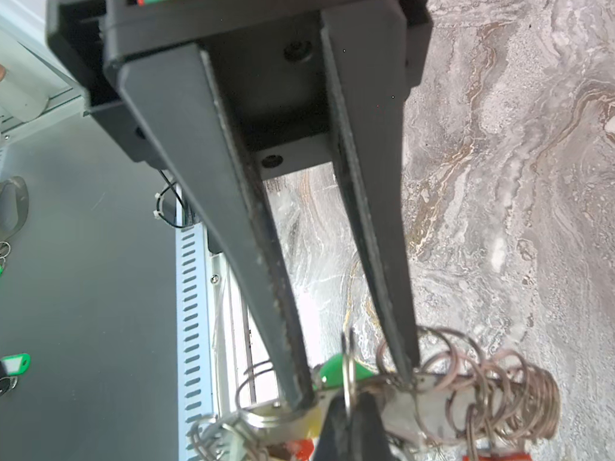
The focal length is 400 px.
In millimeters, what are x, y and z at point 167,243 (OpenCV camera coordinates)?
(-176, 12, 543)

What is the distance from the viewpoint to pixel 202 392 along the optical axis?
449mm

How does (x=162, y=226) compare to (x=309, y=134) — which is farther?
(x=162, y=226)

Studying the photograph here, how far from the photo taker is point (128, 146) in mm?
139

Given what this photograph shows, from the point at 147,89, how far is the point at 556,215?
396 mm

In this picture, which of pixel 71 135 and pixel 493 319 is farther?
pixel 71 135

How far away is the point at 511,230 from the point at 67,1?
38.8 cm

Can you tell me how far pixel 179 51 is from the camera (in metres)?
0.092

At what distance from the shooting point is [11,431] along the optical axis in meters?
0.522

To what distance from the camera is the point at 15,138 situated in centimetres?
76.6

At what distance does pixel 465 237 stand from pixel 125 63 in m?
0.369

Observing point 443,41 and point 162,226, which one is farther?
point 162,226

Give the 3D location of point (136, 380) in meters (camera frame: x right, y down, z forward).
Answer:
(-0.183, 0.151, 0.484)

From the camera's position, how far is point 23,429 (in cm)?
51.7

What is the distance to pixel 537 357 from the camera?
33.9cm

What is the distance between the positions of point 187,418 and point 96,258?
10.02 inches

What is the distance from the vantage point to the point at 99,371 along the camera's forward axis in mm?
508

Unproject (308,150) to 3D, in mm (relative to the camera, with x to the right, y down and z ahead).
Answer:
(1, -27, 140)

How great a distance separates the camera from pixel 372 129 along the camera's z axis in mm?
92

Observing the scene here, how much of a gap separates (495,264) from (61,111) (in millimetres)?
755

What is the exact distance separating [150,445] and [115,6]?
445 millimetres

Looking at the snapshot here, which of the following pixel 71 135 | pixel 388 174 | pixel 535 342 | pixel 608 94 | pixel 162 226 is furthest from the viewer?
pixel 71 135

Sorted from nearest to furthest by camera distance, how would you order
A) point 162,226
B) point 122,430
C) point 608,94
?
point 608,94, point 122,430, point 162,226
